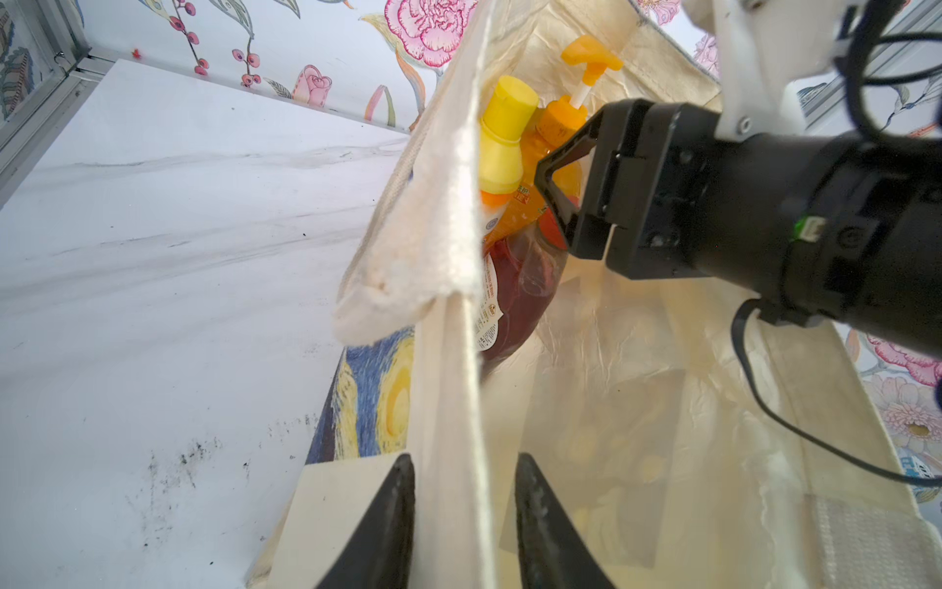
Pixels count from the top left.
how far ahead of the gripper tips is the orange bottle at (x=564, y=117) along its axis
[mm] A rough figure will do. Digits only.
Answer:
195
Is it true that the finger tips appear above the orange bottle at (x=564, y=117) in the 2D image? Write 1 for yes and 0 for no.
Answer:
0
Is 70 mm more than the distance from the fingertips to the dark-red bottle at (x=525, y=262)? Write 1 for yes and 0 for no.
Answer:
0
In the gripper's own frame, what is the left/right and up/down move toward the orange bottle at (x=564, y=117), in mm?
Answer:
69 to the right; 83 up
